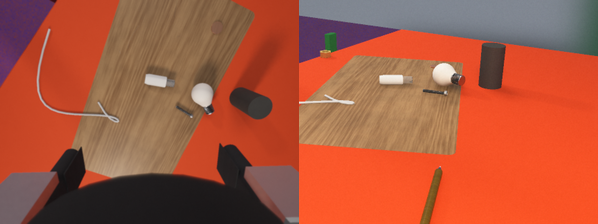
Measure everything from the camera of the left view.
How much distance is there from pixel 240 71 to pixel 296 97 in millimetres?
125

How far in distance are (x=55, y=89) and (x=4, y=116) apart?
0.111m

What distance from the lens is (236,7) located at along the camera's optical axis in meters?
0.316

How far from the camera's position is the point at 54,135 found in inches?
14.75

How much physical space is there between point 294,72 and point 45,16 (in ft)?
4.031

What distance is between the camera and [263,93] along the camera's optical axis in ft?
1.196

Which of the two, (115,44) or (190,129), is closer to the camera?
(115,44)

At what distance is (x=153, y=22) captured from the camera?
1.044 feet

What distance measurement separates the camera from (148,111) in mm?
367

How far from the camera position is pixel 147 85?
351 millimetres

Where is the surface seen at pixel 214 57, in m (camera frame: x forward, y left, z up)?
(0.340, -0.114, 0.095)

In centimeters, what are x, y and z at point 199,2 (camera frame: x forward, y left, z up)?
(31.2, -8.0, 17.5)

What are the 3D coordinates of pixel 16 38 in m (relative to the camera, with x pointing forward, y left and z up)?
(1.134, 0.774, 0.428)

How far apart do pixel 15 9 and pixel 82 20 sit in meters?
1.091

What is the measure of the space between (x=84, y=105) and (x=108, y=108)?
43mm

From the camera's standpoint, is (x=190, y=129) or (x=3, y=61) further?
(x=3, y=61)

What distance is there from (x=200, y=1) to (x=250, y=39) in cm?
10.7

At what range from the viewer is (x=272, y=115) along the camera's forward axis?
380 mm

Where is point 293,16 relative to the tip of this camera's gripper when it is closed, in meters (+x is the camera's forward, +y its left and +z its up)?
(0.207, -0.239, 0.187)

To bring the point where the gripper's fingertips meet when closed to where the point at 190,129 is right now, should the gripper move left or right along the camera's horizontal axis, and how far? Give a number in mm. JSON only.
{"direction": "right", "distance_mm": 80}

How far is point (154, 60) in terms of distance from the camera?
33.7 cm

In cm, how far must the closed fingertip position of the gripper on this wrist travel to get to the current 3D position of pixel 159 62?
25.0

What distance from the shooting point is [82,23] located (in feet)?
1.032
